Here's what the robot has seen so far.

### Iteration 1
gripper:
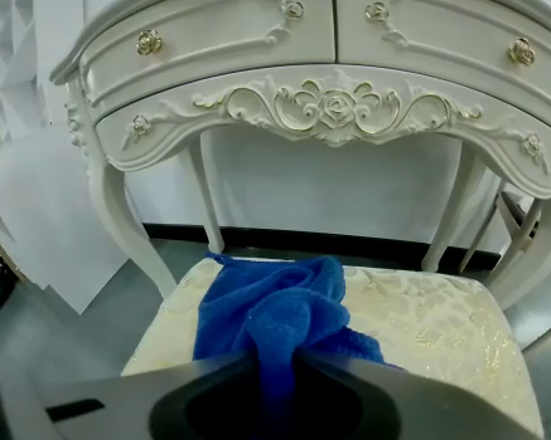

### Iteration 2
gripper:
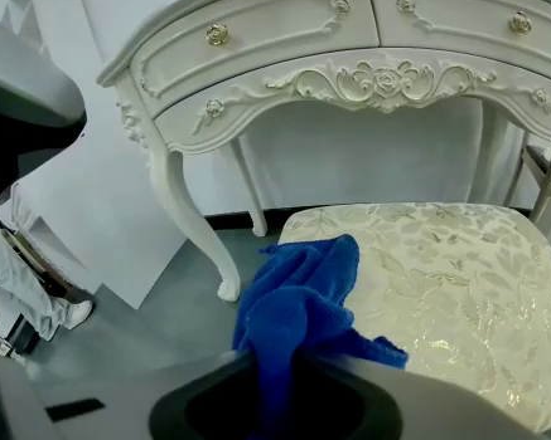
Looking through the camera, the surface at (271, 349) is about 8.5 centimetres away.
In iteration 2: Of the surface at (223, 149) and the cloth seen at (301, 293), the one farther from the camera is the surface at (223, 149).
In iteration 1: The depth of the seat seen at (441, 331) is 9.8 centimetres.
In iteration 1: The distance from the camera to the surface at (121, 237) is 37.6 centimetres.
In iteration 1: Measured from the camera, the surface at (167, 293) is 51.1 centimetres away.
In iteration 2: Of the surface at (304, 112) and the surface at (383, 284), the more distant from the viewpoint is the surface at (304, 112).
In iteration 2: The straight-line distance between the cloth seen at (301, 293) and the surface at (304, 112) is 69.9 centimetres.
